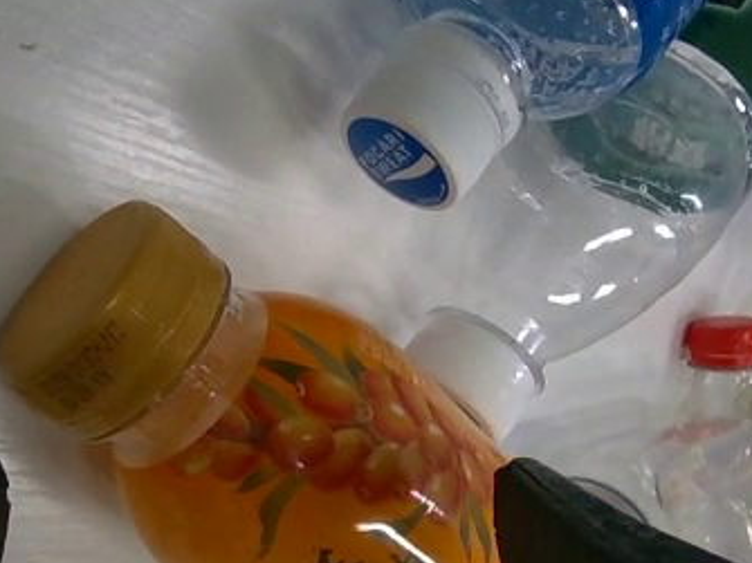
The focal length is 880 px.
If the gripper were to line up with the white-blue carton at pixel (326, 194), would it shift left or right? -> white-blue carton not found
